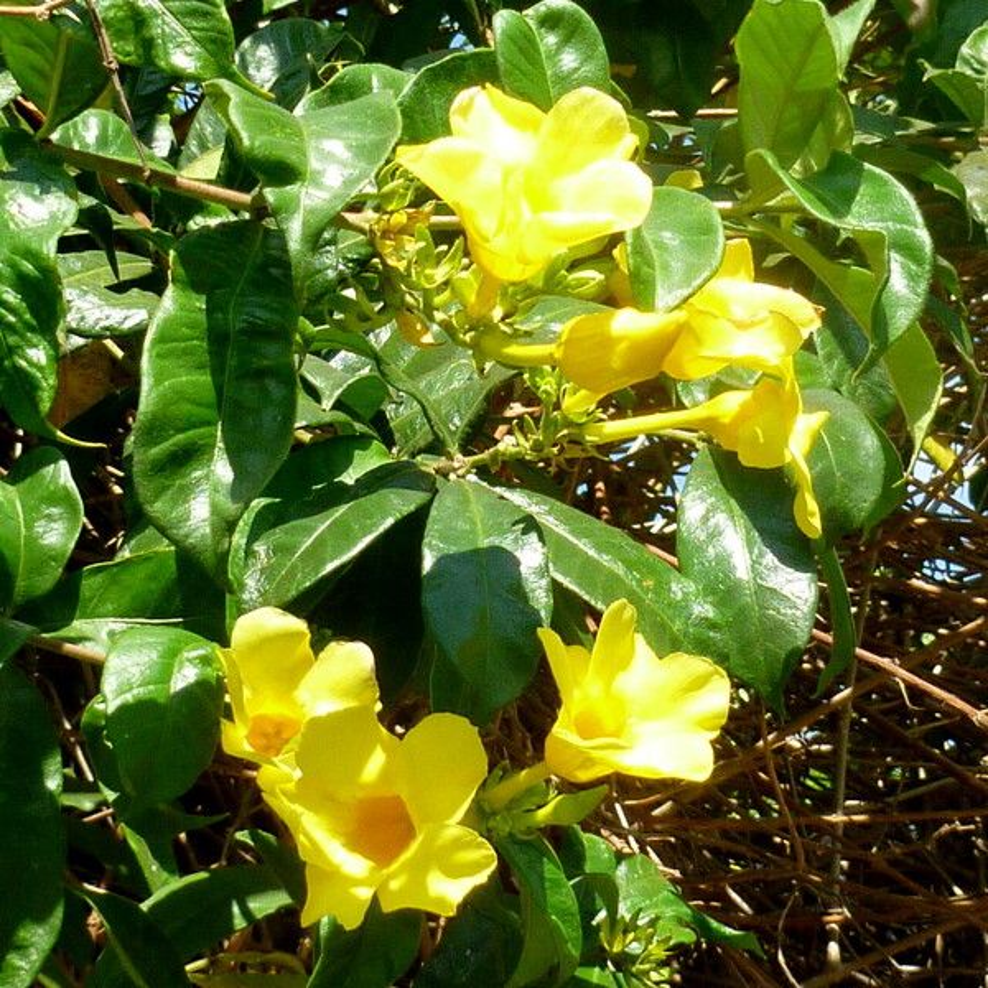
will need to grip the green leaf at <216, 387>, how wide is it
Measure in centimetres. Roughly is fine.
roughly 4 cm
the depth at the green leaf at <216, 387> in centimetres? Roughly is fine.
roughly 55 cm
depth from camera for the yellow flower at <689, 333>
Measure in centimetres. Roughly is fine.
roughly 57 cm
